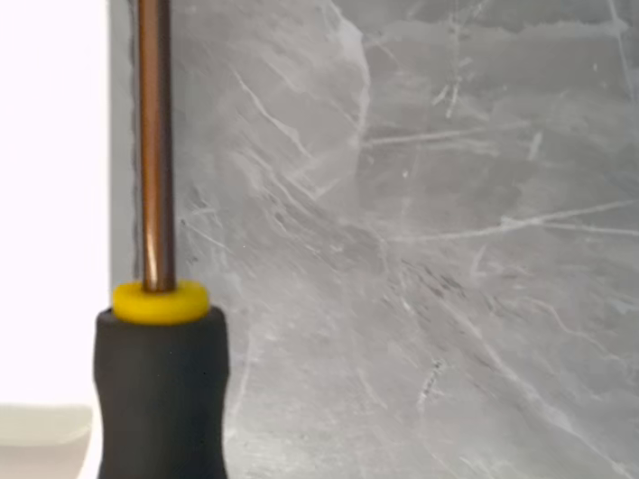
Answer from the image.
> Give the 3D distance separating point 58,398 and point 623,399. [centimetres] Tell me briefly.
Somewhere around 22.2 cm.
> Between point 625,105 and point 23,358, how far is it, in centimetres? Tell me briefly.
About 26.7 cm, straight-line.
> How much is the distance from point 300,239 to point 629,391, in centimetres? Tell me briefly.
Approximately 12.8 cm.
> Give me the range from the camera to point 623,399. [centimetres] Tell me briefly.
Looks like 25.4 cm.
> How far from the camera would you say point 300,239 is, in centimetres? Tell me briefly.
Around 26.0 cm.
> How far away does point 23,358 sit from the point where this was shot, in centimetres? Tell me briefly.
That's 25.8 cm.
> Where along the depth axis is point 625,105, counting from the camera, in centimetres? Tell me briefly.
It's 26.2 cm away.
